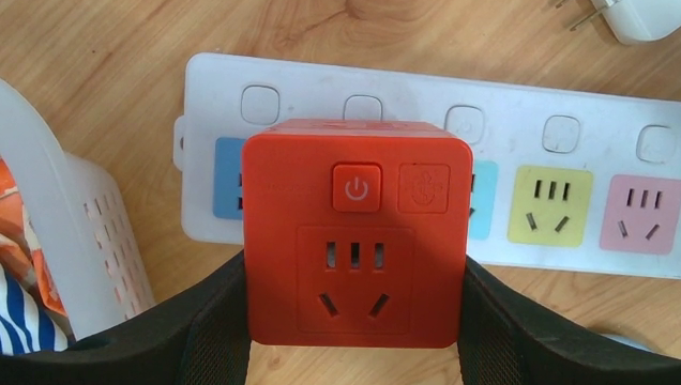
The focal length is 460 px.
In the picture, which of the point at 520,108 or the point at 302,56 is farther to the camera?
the point at 302,56

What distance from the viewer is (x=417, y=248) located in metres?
0.119

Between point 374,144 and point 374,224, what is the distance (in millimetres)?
20

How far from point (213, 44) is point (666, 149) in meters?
0.204

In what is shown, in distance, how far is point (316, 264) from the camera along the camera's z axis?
0.400 feet

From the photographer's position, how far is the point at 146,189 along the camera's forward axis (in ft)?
0.737

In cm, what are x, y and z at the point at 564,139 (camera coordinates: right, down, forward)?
(9.4, -2.2, 19.0)

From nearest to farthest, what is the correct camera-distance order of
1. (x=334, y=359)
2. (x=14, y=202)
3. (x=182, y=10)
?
(x=14, y=202) < (x=182, y=10) < (x=334, y=359)

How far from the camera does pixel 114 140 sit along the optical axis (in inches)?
8.67

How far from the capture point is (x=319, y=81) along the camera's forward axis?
18.5cm

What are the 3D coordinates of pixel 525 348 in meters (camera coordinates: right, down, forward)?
(0.030, 0.025, 0.074)

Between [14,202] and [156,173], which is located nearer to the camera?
[14,202]

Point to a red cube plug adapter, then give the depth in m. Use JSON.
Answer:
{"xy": [352, 234], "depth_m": 0.120}

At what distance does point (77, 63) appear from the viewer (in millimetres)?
214

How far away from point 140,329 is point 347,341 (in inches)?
2.35

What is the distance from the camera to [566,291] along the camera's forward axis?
0.233m

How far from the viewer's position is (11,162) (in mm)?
117

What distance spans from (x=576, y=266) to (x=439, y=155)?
0.125 m
